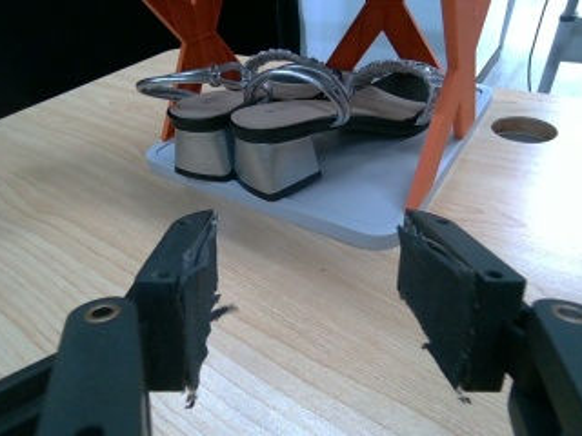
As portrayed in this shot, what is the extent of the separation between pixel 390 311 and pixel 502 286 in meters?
0.147

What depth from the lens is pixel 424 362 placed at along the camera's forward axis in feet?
0.620

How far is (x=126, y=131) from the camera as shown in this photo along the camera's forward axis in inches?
16.52

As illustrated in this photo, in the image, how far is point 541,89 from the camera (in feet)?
4.844

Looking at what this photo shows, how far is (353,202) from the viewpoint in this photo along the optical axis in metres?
0.274

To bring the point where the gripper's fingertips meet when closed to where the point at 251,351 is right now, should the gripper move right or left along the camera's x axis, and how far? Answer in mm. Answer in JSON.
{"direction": "left", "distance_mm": 24}

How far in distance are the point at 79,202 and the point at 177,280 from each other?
295mm

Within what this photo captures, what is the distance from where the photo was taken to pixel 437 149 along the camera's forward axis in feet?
0.836

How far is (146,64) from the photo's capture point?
1.979 feet

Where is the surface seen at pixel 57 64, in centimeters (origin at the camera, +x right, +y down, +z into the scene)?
(-57.2, -37.6, 93.7)

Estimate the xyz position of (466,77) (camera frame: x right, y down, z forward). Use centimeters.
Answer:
(11.3, -9.1, 26.0)

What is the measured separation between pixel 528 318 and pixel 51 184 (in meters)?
0.380

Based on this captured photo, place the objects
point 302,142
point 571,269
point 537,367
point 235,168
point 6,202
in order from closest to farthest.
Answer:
point 537,367 → point 571,269 → point 302,142 → point 235,168 → point 6,202

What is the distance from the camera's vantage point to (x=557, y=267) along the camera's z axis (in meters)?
0.227

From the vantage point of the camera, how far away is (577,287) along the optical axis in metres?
0.215

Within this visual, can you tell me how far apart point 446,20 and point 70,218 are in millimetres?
291

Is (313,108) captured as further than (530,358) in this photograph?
Yes

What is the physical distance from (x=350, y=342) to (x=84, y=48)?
3.591 ft

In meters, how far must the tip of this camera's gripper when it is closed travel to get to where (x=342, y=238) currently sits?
0.146

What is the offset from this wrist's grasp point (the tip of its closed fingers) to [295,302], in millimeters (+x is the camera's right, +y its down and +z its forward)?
(-2, 41, 110)

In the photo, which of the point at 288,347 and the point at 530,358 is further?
the point at 288,347

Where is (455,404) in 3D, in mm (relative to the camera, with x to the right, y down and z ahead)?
(71, 81, 173)

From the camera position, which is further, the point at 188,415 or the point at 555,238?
the point at 555,238

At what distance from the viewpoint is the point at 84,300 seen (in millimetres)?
236

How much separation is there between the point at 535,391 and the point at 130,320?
0.069m

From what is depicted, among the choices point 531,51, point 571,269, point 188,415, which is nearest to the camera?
point 188,415

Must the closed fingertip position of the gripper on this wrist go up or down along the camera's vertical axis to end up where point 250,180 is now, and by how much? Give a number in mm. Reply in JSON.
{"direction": "up", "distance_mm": 33}
